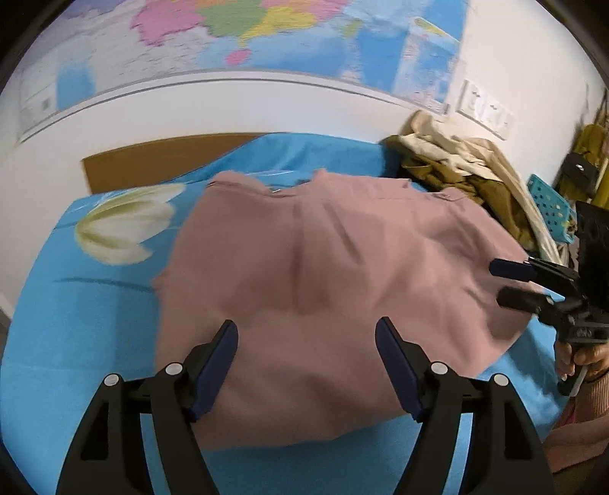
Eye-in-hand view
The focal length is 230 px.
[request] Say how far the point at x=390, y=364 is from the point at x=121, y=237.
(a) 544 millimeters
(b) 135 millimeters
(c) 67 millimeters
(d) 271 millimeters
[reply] d
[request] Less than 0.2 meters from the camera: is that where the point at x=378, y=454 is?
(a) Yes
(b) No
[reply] a
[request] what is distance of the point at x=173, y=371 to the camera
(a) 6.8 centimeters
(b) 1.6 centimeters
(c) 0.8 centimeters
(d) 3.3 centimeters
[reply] a
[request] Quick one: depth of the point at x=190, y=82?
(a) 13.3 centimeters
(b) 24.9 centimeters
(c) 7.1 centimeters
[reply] b
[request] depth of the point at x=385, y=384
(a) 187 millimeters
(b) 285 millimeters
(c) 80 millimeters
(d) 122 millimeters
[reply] d
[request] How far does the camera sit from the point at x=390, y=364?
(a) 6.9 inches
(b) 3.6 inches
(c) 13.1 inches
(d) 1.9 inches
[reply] b
